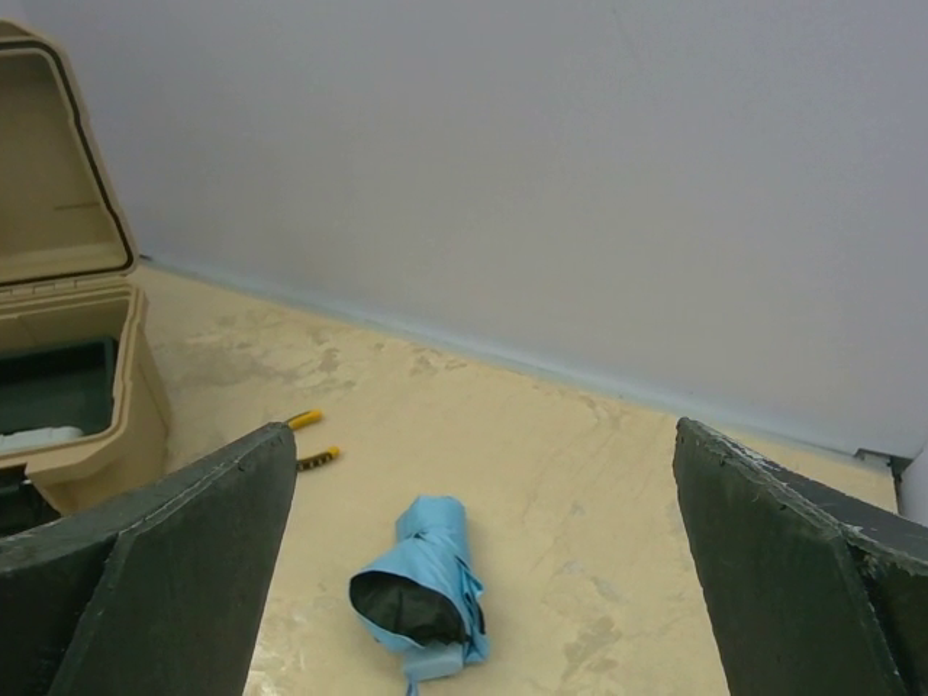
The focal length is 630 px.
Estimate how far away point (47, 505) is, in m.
0.52
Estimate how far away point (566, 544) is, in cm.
65.3
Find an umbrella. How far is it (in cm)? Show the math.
Pixel: (416, 593)
Opposite edges: (362, 622), (470, 569)
Apparent size = sqrt((470 - 362)^2 + (622 - 569)^2) = 120 px
Physical size: about 10.5 cm
Distance from the camera = focal length * physical size / apparent size = 630 * 10.5 / 120 = 55.1 cm
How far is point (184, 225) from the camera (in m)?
0.94
